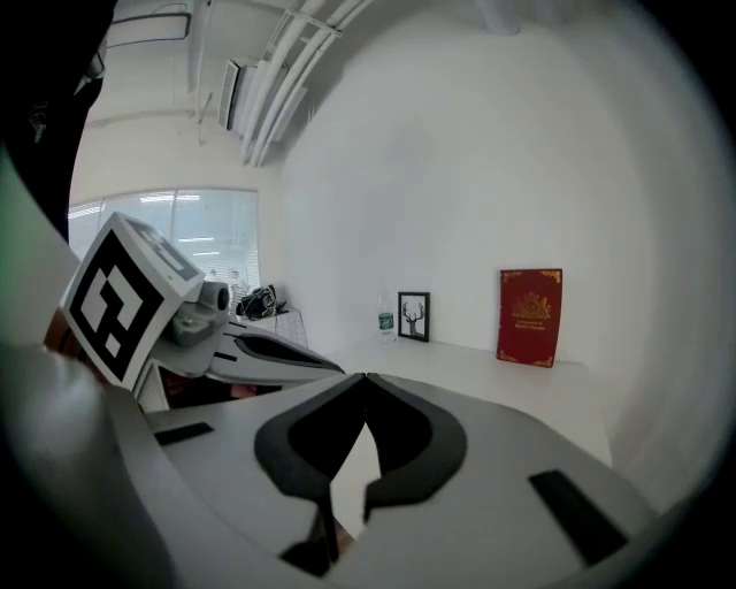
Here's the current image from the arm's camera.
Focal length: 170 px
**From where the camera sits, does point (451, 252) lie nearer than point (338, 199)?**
yep

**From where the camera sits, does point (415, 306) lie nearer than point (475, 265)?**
nope

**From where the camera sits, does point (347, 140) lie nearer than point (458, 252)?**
nope

